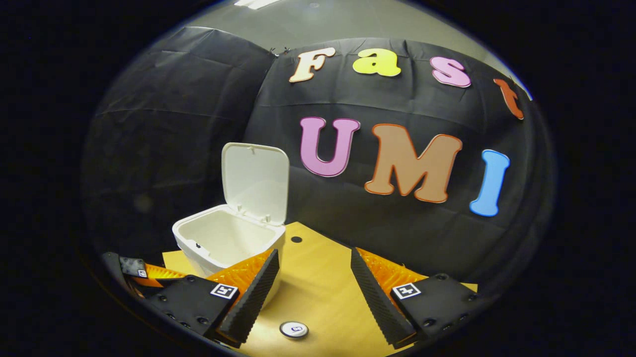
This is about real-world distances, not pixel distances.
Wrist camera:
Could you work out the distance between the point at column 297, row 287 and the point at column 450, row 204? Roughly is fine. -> Just about 62 centimetres.
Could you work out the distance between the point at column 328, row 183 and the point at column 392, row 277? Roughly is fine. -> Just about 65 centimetres.
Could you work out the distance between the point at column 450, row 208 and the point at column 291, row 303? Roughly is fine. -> Just about 64 centimetres.
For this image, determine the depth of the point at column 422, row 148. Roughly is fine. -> I'd say 47 centimetres.
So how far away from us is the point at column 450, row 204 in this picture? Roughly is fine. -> Somewhere near 44 centimetres.
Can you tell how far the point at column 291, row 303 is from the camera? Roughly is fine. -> 35 centimetres.
